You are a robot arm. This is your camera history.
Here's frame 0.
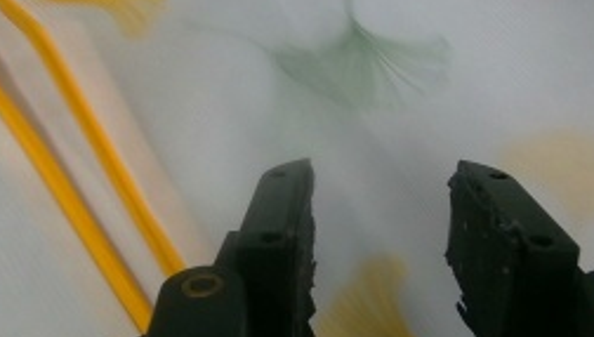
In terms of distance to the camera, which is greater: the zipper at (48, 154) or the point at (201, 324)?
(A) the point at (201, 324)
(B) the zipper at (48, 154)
(B) the zipper at (48, 154)
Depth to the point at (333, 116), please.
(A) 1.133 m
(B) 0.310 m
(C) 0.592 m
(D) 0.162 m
(D) 0.162 m
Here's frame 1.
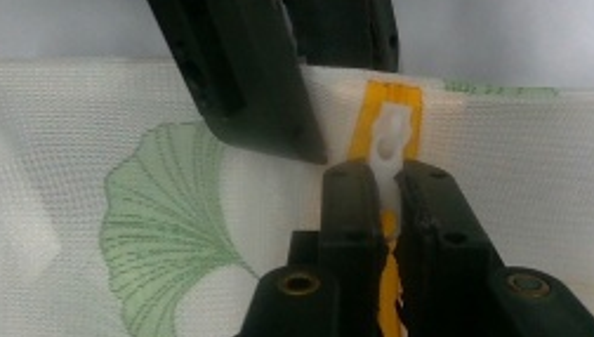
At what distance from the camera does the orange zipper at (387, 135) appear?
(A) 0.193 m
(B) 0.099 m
(B) 0.099 m
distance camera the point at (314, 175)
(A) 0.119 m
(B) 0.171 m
(A) 0.119 m
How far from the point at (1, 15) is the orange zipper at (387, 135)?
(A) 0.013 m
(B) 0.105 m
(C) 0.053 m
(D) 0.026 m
(B) 0.105 m
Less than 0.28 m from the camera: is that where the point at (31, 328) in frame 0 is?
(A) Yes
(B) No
(A) Yes
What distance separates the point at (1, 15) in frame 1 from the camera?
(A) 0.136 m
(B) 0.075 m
(A) 0.136 m
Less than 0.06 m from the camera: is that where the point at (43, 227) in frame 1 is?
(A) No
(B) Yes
(A) No
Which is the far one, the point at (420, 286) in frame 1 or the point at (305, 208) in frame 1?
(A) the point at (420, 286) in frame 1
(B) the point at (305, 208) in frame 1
(B) the point at (305, 208) in frame 1
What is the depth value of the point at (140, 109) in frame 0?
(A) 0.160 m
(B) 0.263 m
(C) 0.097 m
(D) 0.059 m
(A) 0.160 m
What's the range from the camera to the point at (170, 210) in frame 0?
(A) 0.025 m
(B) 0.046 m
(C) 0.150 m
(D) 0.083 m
(C) 0.150 m
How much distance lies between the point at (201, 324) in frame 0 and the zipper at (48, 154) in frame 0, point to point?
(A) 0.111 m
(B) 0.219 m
(A) 0.111 m
